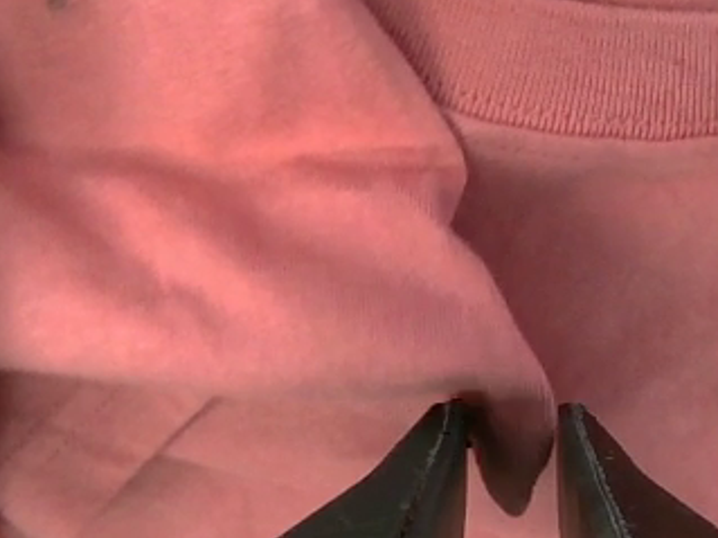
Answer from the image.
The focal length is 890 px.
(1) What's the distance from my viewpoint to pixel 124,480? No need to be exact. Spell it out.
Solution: eighteen centimetres
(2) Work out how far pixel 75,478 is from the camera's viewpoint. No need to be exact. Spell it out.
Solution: eighteen centimetres
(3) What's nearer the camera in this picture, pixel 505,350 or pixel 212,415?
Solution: pixel 505,350
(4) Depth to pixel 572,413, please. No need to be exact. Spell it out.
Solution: thirteen centimetres
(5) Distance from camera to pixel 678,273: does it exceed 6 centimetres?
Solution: yes
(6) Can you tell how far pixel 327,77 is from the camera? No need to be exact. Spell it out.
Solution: fourteen centimetres
